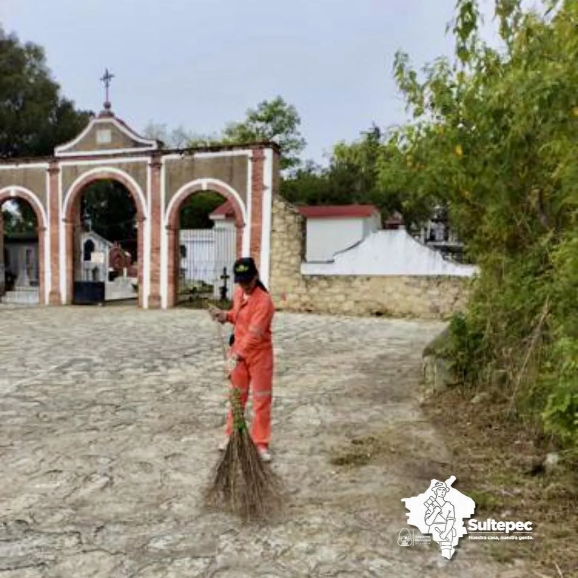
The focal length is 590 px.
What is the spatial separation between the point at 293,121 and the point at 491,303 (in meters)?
32.1

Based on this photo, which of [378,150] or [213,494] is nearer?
[213,494]

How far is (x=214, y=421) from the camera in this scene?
5.09m

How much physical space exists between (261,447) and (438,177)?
283cm

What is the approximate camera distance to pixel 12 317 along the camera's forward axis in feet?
47.0

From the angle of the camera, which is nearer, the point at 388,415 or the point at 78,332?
the point at 388,415

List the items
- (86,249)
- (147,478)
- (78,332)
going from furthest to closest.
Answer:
(86,249) → (78,332) → (147,478)

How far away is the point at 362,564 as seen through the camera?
108 inches

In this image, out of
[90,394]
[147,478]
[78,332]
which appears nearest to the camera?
[147,478]

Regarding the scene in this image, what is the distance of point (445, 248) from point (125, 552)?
14753 mm

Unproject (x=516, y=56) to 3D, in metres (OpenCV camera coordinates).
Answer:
(1.47, -1.50, 3.80)

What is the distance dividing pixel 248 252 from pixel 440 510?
13316mm

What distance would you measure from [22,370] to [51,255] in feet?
38.8

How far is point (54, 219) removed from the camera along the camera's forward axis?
18141 millimetres

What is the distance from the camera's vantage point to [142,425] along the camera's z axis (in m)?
4.93

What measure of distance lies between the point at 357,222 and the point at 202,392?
65.1 feet

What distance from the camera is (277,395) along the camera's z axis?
6066mm

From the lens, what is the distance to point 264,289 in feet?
13.5

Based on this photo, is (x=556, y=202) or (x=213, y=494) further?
(x=556, y=202)

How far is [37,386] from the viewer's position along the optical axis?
6.38 meters

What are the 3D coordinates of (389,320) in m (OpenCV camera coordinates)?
(2.47, 0.77, 14.40)

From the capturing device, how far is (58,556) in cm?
279

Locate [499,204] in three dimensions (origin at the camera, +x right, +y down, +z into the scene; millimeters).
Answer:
(1806, -723, 5047)
